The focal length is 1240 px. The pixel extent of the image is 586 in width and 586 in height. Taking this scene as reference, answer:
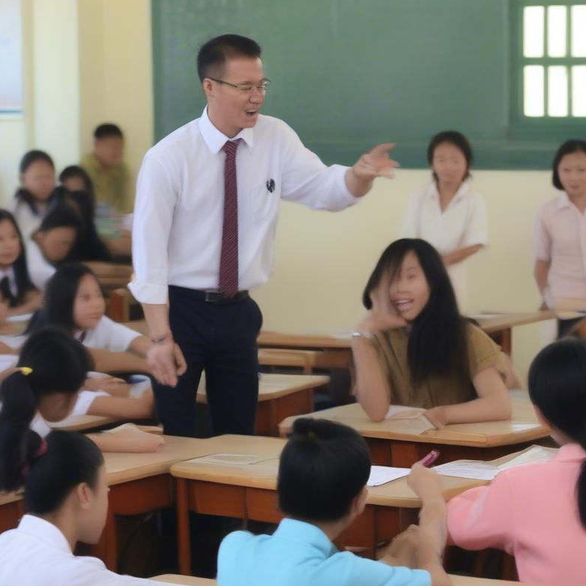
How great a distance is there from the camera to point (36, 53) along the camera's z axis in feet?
25.0

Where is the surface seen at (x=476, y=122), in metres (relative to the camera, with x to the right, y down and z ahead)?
(1.01, -0.93, 6.77)

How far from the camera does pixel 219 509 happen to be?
3.18 meters

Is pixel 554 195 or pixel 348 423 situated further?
pixel 554 195

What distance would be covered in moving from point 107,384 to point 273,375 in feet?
2.75

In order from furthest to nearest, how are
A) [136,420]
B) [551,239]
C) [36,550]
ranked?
[551,239] > [136,420] > [36,550]

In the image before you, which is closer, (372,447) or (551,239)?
(372,447)

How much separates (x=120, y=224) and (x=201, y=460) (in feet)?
12.5

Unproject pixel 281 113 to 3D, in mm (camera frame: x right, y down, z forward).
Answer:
(-66, -1056, 7310)

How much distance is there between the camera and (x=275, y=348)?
5.60 metres

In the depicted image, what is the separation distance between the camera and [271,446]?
346 cm

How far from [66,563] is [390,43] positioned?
17.0 ft

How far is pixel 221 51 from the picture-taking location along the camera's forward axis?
362 cm

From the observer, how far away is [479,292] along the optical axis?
6.97 m

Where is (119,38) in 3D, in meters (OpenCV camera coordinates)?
(-1.08, -1.59, 7.77)

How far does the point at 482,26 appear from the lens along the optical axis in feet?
21.9

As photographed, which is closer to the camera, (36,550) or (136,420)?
(36,550)

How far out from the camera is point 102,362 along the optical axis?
4492 millimetres

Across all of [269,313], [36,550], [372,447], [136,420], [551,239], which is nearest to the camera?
[36,550]

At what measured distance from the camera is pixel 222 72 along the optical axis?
3617mm

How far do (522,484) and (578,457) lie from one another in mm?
123

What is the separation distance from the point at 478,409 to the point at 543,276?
2835mm

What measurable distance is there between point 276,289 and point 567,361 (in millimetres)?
5154
